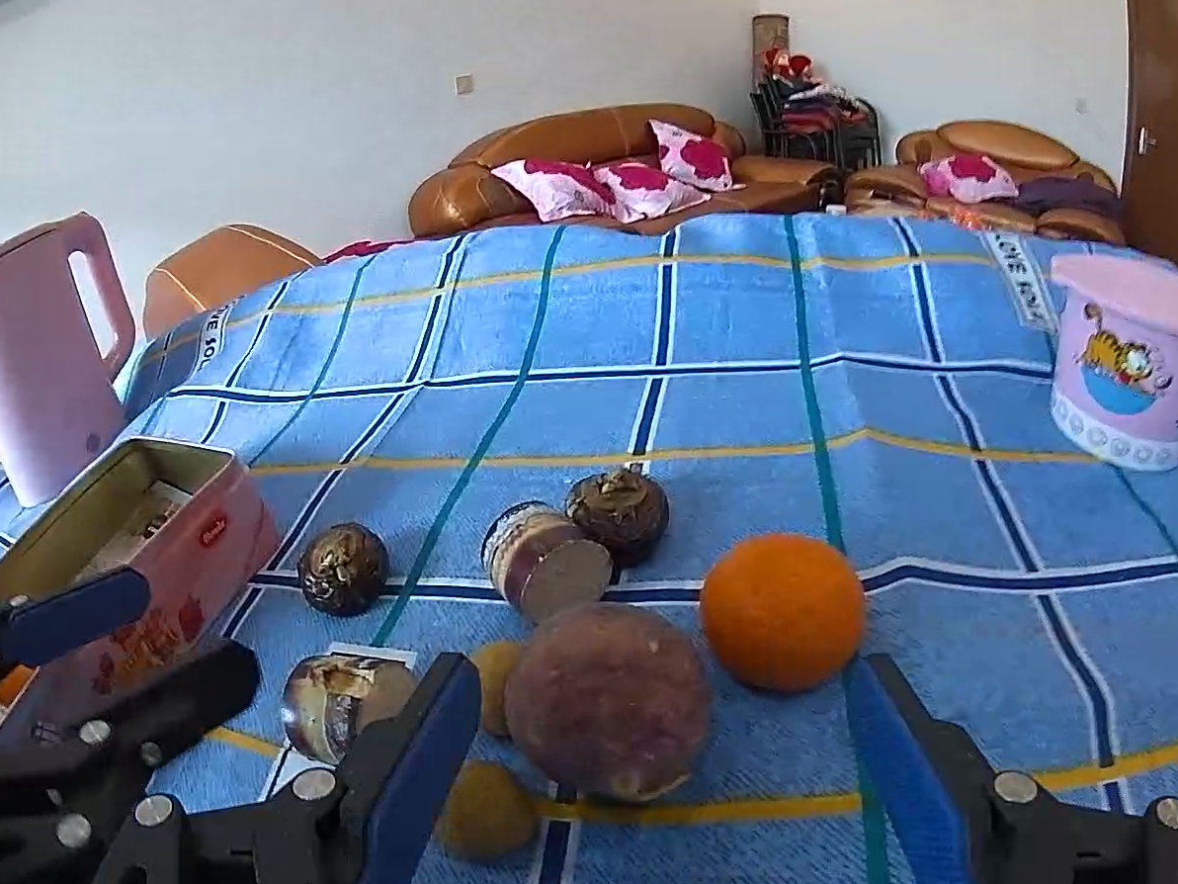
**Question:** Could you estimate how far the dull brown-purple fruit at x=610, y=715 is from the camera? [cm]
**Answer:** 12.3 cm.

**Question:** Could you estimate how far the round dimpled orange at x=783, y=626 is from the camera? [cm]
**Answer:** 15.3 cm.

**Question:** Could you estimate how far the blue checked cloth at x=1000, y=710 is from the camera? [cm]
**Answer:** 14.5 cm.

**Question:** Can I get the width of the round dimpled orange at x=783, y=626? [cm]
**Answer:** 4.7 cm.

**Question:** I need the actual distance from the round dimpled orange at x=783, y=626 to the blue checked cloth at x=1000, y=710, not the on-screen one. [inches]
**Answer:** 2.8 in.

